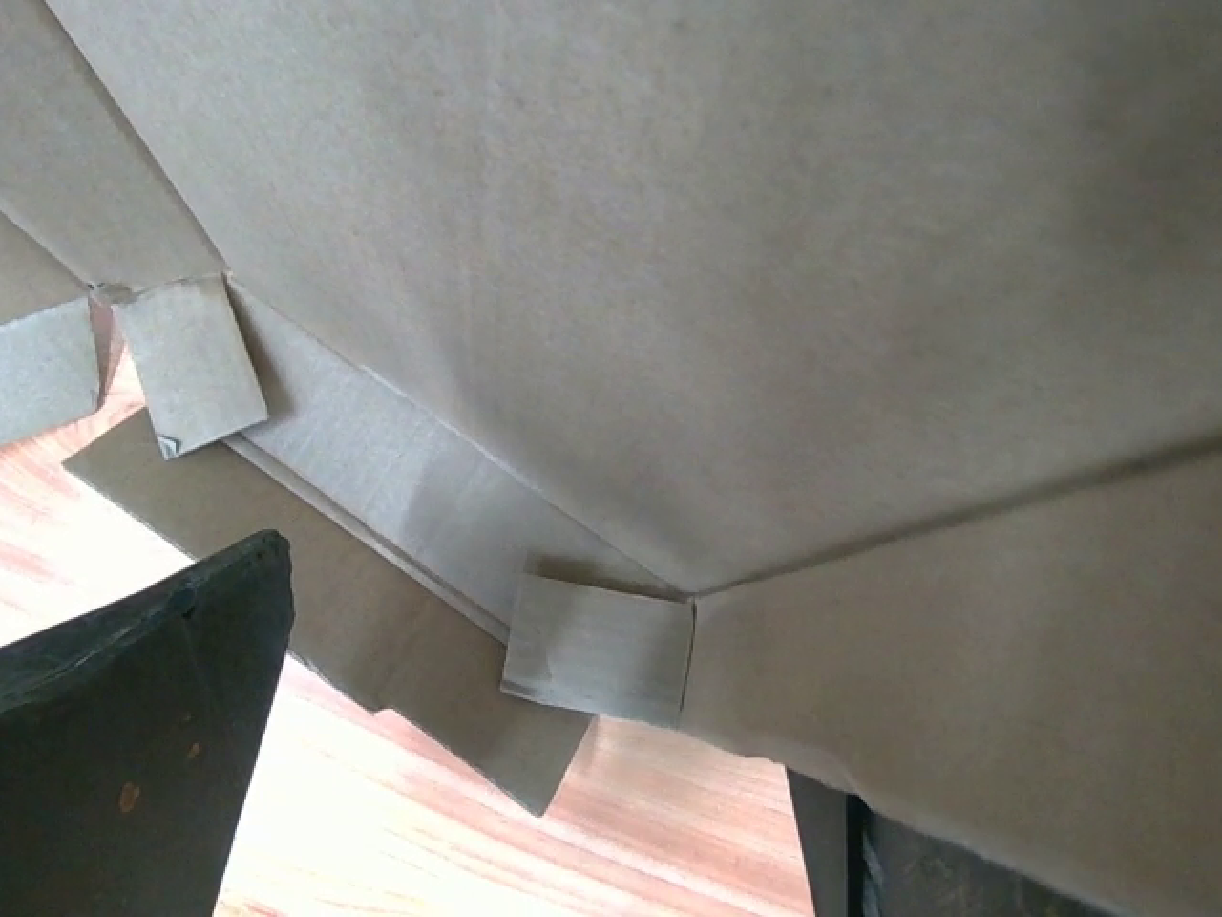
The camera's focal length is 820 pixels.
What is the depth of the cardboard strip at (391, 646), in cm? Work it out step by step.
Real size ≈ 12.8 cm
Opposite edges: (107, 435), (563, 773)
Apparent size = √((563 − 107)² + (773 − 435)²) = 568 px
Distance from the camera = focal length × real size ÷ apparent size = 820 × 12.8 ÷ 568 = 18.5 cm
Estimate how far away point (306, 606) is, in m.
0.18
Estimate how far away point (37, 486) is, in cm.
20.2
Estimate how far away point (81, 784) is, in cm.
8.4
